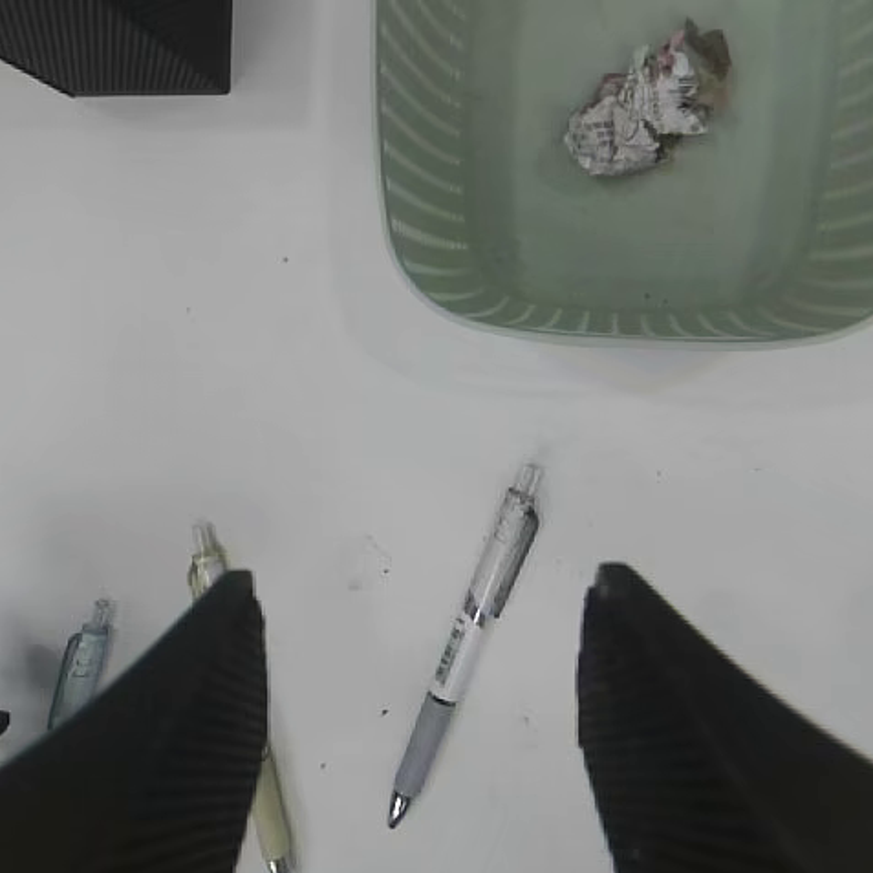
Of left or right, which half of the picture contains the part of the basket located at (784, 227)?
right
Suppose a robot drags the basket located at (784, 227) a little to the left. Relative to the image, is that toward the centre or away from the centre?
toward the centre
